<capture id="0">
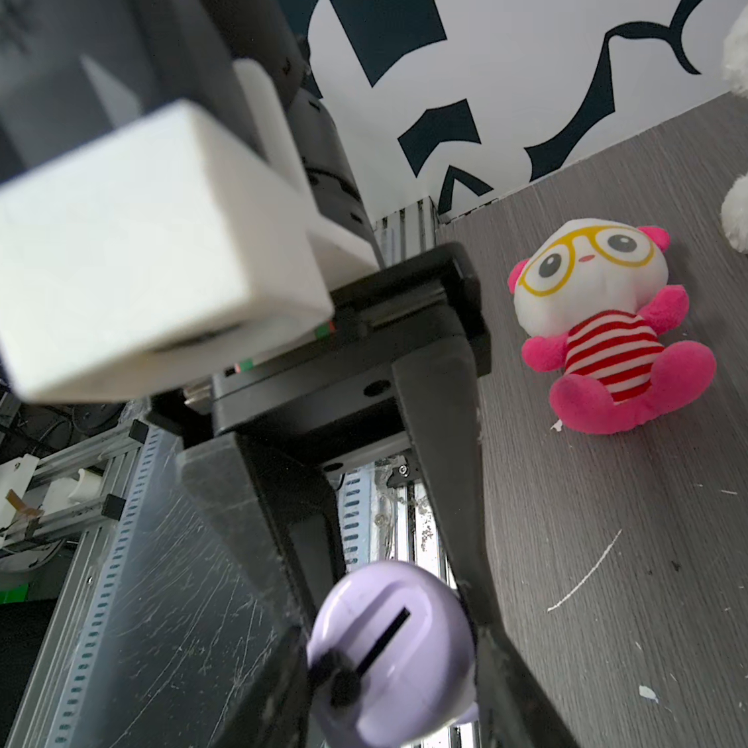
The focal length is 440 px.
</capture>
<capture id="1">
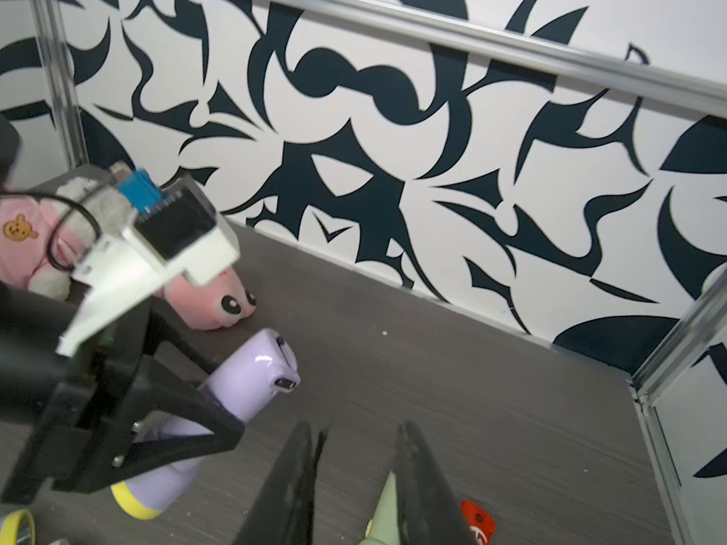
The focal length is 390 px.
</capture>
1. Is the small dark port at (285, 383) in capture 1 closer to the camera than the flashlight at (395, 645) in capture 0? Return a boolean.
False
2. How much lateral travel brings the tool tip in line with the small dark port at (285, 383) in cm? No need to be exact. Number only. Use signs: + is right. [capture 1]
-5
